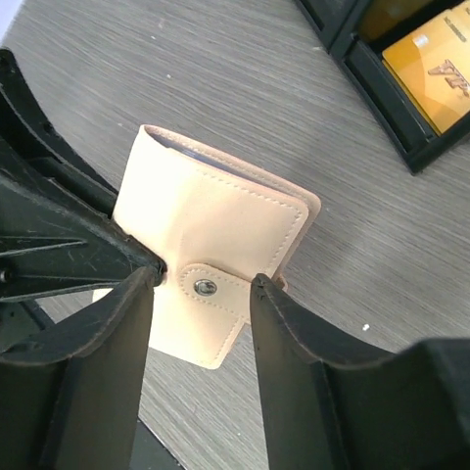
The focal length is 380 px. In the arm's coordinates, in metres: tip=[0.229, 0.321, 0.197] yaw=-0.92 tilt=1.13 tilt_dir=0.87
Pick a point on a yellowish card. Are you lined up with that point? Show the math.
Yellowish card: pixel (442, 64)
Where the gripper would land if lowered vertically: (217, 284)
Error right in the picture ≈ 0.117 m
Error up in the picture ≈ 0.167 m
Picture right, in the arm's axes = (cos(yaw), sin(yaw)) = (cos(-0.92), sin(-0.92)) = (0.606, -0.796)
Picture up, in the arm's axes = (-sin(yaw), cos(yaw)) = (0.796, 0.606)
Move = error right × picture right + error up × picture up = 0.117 × (0.606, -0.796) + 0.167 × (0.796, 0.606) = (0.204, 0.008) m
Target = tip + move = (0.229, 0.321) + (0.204, 0.008) = (0.433, 0.329) m
Length of the move = √(0.204² + 0.008²) = 0.204 m
Lined up (within 0.02 m)? 0.204 ≥ 0.02, so no
